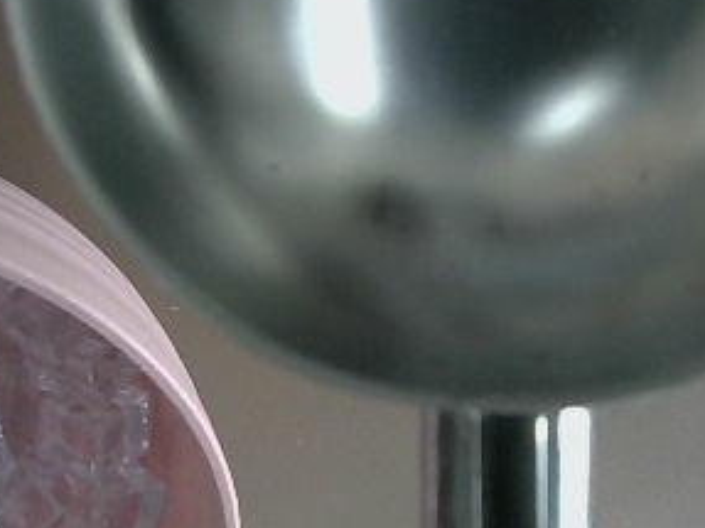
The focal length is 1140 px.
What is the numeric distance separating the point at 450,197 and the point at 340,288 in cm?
2.3

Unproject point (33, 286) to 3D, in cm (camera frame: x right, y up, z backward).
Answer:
(-6.1, -0.4, -22.0)

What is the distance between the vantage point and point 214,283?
0.164 meters

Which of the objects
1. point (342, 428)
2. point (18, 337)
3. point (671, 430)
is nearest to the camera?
point (18, 337)

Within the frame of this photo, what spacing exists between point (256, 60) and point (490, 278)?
0.158ft

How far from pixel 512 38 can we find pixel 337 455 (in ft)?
0.797

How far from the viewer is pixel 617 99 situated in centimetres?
17.9

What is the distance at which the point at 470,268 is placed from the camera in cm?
16.6

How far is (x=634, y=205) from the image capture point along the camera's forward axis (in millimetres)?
179

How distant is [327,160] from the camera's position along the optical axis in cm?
17.1

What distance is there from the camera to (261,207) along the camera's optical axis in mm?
167

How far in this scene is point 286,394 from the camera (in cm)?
37.4

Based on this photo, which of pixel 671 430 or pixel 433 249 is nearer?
pixel 433 249

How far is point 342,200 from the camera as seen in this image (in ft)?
0.553

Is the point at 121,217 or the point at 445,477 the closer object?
the point at 445,477

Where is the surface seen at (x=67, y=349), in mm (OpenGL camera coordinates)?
(-74, -22, -296)

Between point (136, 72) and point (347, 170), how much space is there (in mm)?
34

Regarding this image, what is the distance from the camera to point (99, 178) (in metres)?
0.169

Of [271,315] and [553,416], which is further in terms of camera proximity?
[271,315]

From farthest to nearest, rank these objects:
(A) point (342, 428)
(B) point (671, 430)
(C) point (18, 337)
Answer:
(B) point (671, 430) → (A) point (342, 428) → (C) point (18, 337)

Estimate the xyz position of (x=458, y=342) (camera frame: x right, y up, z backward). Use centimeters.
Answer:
(1.4, -1.1, -15.5)

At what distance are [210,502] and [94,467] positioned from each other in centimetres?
5.3

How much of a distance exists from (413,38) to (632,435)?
277 mm
